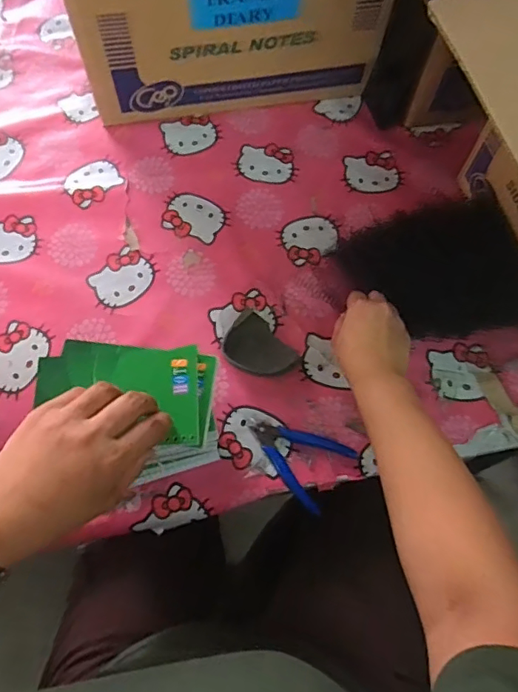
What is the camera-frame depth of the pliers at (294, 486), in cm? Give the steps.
Edges: (251, 425), (319, 515)
Actual span parallel to the image plane ≈ 12.7 cm
Span in the image = sqrt((319 - 251)^2 + (515 - 425)^2) = 113 px
Focal length ≈ 520 px
Depth = focal length * actual span / span in the image = 520 * 12.7 / 113 = 58.4 cm
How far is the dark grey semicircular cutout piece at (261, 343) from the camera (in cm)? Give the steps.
Edges: (241, 313), (295, 367)
Actual span parallel to the image plane ≈ 9.3 cm
Span in the image = sqrt((295 - 241)^2 + (367 - 313)^2) = 76 px
Depth = focal length * actual span / span in the image = 520 * 9.3 / 76 = 63.6 cm
